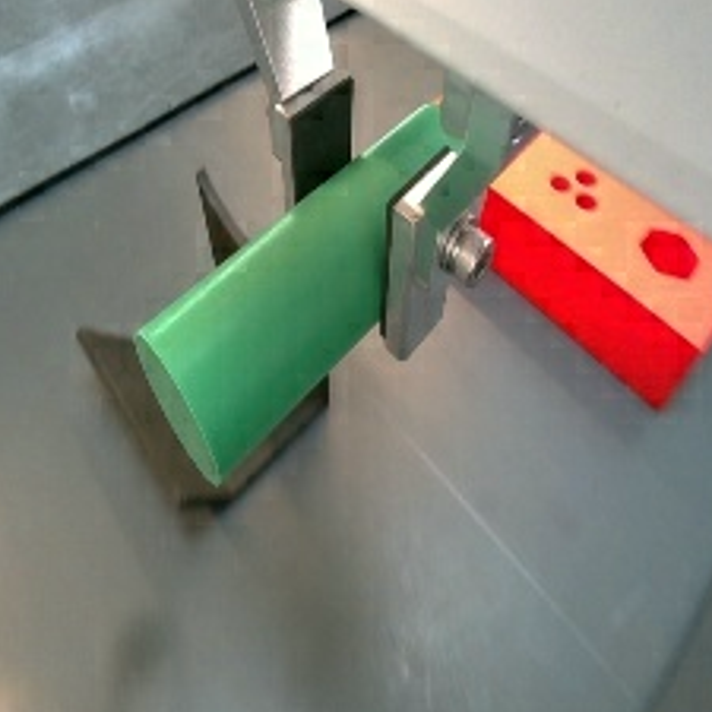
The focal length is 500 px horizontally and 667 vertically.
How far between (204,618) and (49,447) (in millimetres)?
137

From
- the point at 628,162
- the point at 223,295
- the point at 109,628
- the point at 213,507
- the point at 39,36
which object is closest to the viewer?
the point at 628,162

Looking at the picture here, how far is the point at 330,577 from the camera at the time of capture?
270 mm

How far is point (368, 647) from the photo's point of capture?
254 mm

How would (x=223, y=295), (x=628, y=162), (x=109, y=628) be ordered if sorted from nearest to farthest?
(x=628, y=162), (x=223, y=295), (x=109, y=628)

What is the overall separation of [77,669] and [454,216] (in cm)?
25.5

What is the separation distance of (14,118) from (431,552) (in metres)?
0.419

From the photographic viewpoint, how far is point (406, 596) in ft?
0.875

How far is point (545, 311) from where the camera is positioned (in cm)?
36.1

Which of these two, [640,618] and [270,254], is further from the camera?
[640,618]

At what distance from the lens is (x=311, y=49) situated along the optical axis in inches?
5.35

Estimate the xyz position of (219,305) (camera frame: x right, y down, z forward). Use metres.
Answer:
(-0.032, -0.009, 0.115)

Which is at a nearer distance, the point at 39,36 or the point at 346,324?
the point at 346,324

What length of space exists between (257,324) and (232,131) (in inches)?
15.26

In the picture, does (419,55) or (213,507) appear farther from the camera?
(419,55)

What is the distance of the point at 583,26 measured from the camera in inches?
2.46

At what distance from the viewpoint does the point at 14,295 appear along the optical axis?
14.23 inches

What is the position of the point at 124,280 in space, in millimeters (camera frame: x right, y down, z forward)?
(-176, -44, 371)

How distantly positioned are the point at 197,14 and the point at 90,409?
31.9 centimetres

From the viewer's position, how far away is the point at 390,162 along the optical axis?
0.144 m

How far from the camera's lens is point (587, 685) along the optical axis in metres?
0.248

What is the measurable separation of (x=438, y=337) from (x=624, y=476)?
5.25 inches

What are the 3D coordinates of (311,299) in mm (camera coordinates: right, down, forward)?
(-11, -11, 123)
